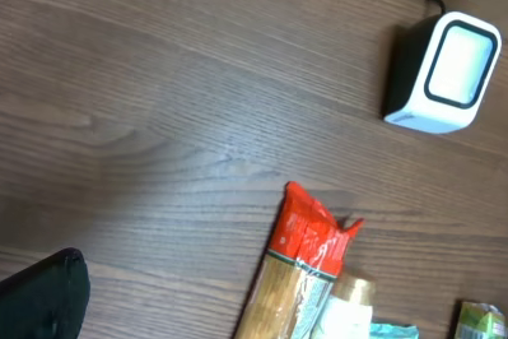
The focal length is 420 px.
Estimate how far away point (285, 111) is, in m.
0.442
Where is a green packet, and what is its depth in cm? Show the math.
Location: (481, 333)
Endpoints: (457, 328), (507, 328)
Size in pixels = 507 - 457 = 50 px
Physical size: about 5.6 cm
Distance from the camera = focal length * physical size / size in pixels = 420 * 5.6 / 50 = 47.0 cm
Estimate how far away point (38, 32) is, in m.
0.361
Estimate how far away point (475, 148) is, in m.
0.537
